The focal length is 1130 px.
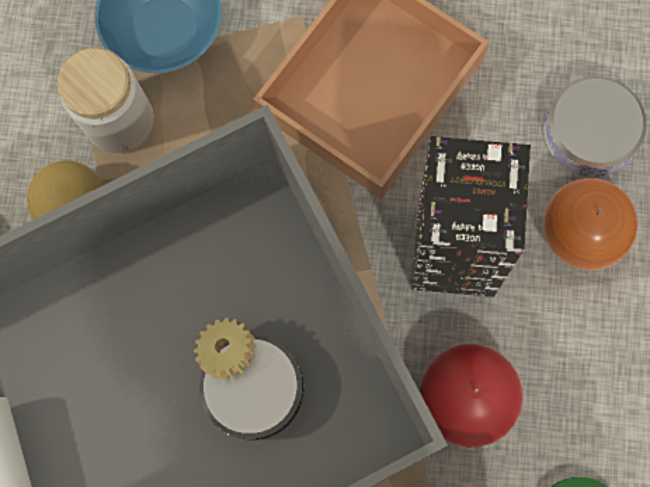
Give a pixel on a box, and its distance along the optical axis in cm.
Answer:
(471, 215), 79.3 cm

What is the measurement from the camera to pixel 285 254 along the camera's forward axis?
99.5 centimetres

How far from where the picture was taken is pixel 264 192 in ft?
3.31

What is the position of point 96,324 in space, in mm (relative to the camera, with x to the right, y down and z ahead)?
(-198, 70, 988)

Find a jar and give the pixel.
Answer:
(105,100)

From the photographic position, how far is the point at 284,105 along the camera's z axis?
3.359ft

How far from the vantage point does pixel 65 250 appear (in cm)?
96.9

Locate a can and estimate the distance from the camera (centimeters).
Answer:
(256, 393), 93.5 centimeters

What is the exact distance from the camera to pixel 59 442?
3.174ft

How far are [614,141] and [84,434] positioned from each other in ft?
1.70

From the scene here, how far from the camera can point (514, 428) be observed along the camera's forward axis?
0.96 meters

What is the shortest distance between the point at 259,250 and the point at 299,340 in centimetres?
8.7

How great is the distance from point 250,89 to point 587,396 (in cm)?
40.4

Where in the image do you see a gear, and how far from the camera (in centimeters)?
[218, 341], 93.5 centimeters

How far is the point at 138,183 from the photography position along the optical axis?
90.3cm

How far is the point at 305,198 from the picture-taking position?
895mm

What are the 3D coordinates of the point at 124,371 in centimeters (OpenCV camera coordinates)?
(-17.2, 10.9, 97.8)
